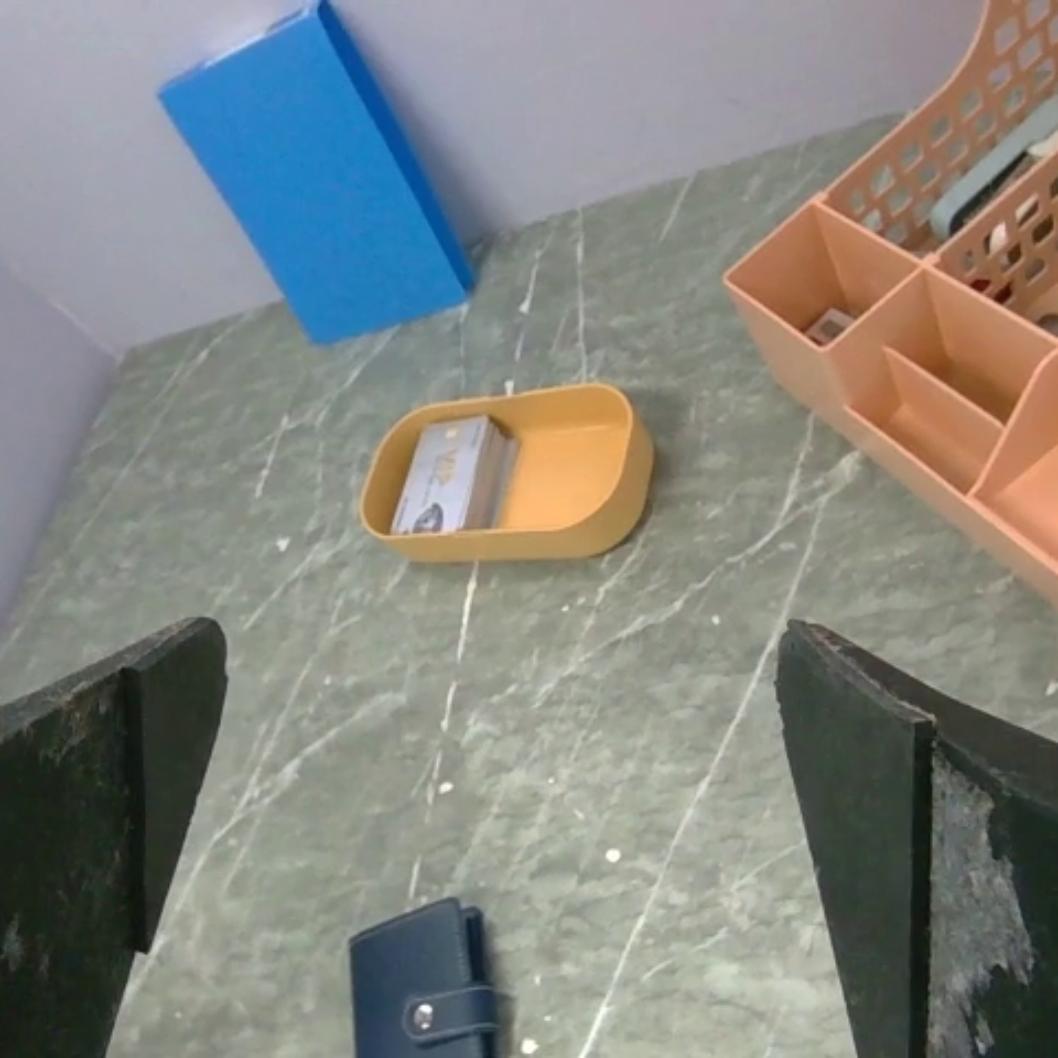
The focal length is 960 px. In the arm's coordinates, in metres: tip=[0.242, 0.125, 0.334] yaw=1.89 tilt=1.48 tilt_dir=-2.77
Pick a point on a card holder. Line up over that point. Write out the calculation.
Card holder: pixel (424, 997)
Where the gripper would land: (899, 970)
Offset right in the picture ≈ -0.217 m
Offset up in the picture ≈ 0.001 m
Picture right, in the arm's axes = (cos(yaw), sin(yaw)) = (cos(1.89), sin(1.89)) = (-0.314, 0.949)
Picture up, in the arm's axes = (-sin(yaw), cos(yaw)) = (-0.949, -0.314)
Move = offset right × picture right + offset up × picture up = -0.217 × (-0.314, 0.949) + 0.001 × (-0.949, -0.314) = (0.067, -0.206) m
New position = tip + move = (0.242, 0.125) + (0.067, -0.206) = (0.309, -0.081) m
Distance to move = √(0.067² + (-0.206)²) = 0.217 m
Already lined up (within 0.02 m)? 0.217 ≥ 0.02, so no
